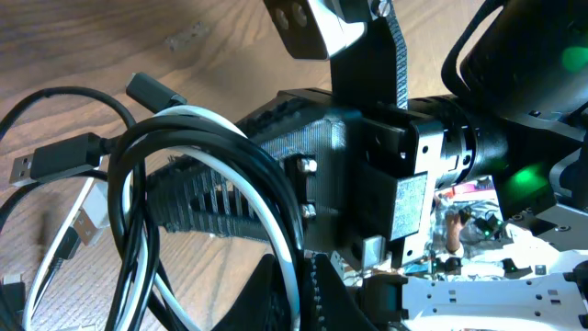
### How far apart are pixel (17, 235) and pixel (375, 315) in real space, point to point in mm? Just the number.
421

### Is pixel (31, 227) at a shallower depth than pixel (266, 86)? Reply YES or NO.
YES.

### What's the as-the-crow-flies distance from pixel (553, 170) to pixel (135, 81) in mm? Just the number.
206

